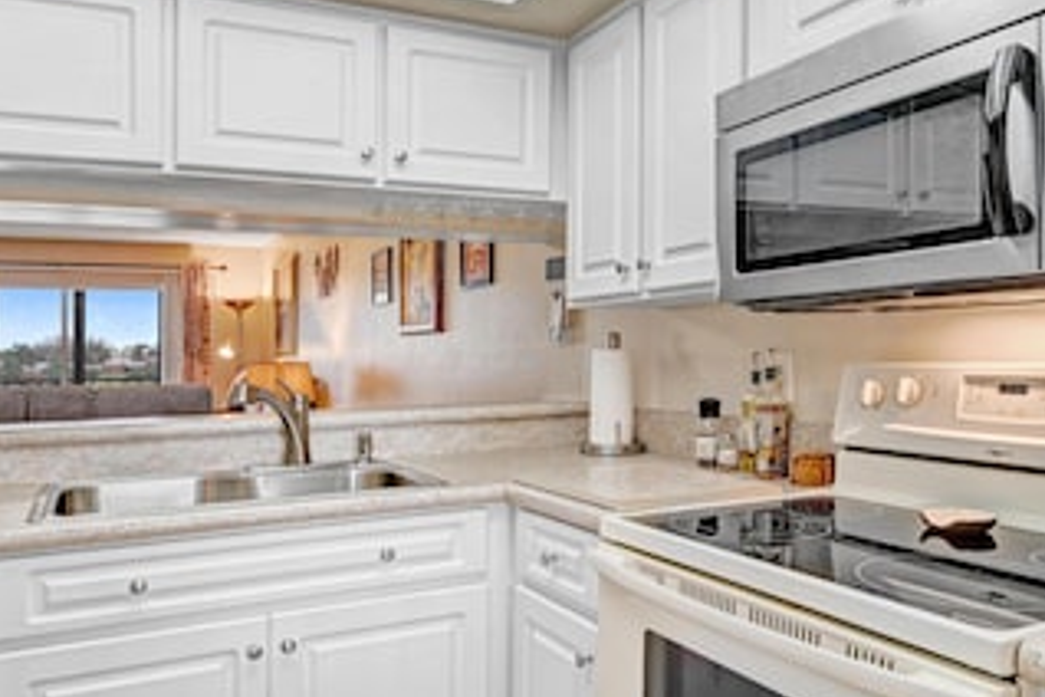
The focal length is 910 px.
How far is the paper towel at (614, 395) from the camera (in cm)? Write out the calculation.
Edge pixels: (611, 347), (611, 455)
True span ~ 30.2 cm
Span in pixels = 455 - 347 = 108 px
Depth = focal length * true span / span in pixels = 910 * 30.2 / 108 = 254.5 cm
